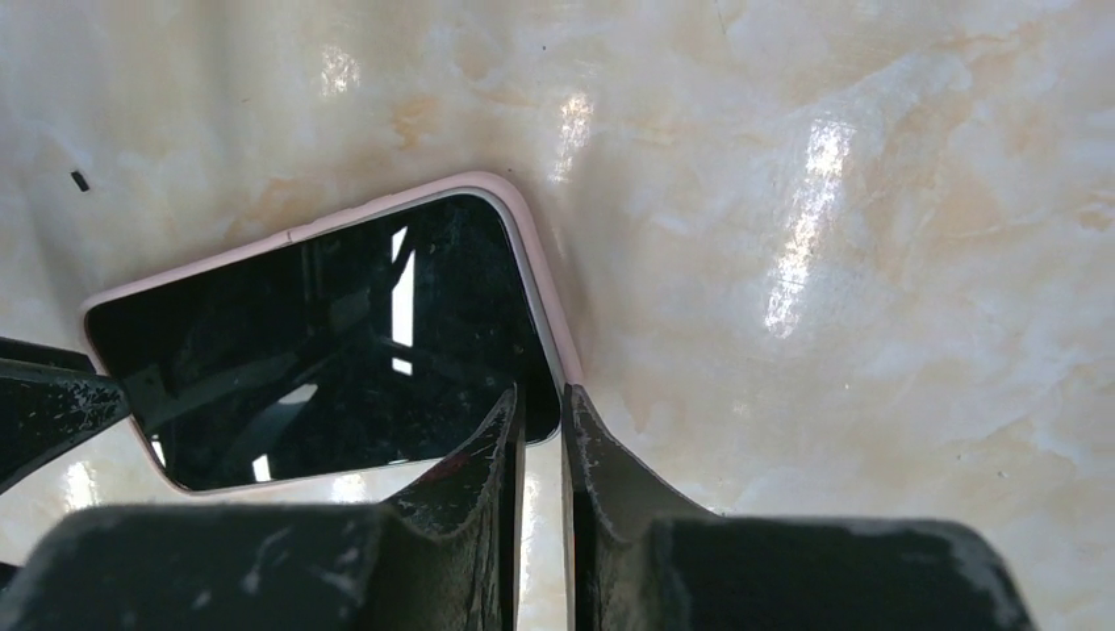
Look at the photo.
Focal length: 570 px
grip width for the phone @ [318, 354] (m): 0.08
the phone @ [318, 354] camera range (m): 0.17
